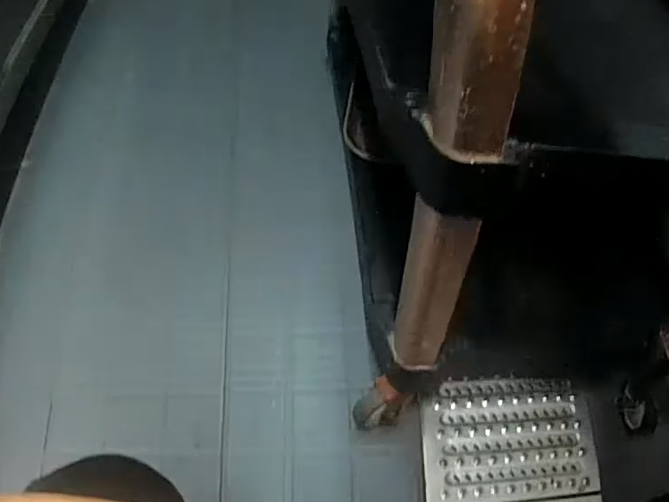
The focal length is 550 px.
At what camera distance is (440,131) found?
38.9cm

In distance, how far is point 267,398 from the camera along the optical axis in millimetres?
818

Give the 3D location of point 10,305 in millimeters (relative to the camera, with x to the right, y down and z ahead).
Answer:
(-600, 87, 901)

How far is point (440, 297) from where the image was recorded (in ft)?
1.81

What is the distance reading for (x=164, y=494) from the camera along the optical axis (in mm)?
345

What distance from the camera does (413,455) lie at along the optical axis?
2.554ft

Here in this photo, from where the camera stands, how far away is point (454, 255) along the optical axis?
50.1 cm

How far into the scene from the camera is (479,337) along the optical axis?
835 mm

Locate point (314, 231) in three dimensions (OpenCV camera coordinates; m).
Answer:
(-0.036, -0.035, 1.018)

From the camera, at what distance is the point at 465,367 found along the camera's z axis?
2.771 ft

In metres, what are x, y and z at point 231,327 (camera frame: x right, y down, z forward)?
(-0.171, 0.126, 0.894)

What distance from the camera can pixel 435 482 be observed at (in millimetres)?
753
